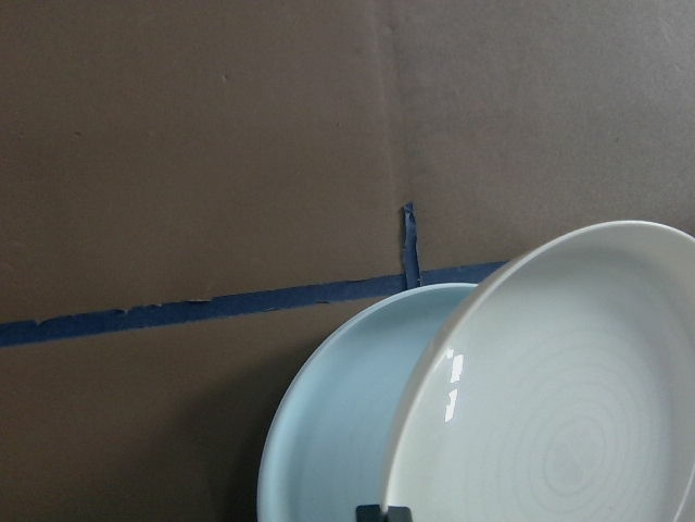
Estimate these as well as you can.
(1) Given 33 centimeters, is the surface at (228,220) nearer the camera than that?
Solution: Yes.
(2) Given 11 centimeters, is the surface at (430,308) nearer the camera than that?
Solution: No.
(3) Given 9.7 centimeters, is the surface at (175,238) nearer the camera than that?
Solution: No.
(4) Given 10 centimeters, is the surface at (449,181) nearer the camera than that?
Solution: No.
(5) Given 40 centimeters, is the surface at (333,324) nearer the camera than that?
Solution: Yes.
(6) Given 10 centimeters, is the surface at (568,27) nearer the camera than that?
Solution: No.
